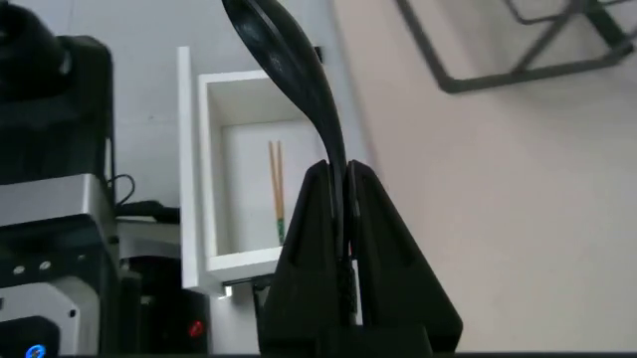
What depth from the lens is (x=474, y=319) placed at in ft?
0.49

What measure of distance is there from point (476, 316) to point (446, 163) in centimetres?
7.6

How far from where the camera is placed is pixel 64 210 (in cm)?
35.3

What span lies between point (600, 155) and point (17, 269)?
0.54 metres

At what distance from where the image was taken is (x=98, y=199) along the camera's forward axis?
38.1 centimetres

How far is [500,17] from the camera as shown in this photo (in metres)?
0.21

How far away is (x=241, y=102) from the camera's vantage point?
1.970 ft

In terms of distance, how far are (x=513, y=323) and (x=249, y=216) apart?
485mm

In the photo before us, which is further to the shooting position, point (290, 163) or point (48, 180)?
point (290, 163)

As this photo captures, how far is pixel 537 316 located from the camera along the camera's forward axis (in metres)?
0.15

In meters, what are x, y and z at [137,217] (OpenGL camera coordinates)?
(-0.402, -0.082, -0.739)

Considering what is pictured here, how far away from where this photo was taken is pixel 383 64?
20.3 centimetres

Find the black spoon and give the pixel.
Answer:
(294, 80)

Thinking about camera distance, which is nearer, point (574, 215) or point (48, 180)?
point (574, 215)

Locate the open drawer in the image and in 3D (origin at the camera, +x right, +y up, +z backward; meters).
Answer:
[194,179], at (-0.164, 0.002, -0.443)

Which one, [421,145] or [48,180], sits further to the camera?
[48,180]

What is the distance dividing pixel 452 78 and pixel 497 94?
2.8 centimetres

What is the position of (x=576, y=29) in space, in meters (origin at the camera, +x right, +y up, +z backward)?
(0.171, 0.100, -0.213)

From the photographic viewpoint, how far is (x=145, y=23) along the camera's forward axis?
118.0cm
